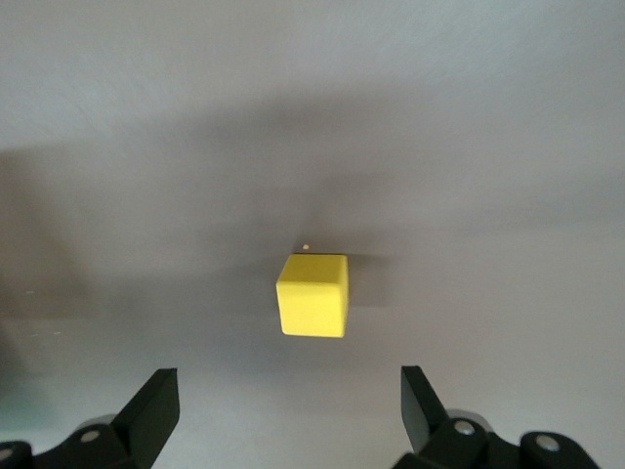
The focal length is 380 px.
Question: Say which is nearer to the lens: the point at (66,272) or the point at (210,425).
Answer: Looks like the point at (66,272).

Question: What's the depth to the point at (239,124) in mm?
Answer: It's roughly 290 millimeters from the lens.

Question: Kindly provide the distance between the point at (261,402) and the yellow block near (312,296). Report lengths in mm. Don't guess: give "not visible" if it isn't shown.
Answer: Roughly 198 millimeters in a straight line.

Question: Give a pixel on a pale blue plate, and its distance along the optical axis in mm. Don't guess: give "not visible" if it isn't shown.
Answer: not visible

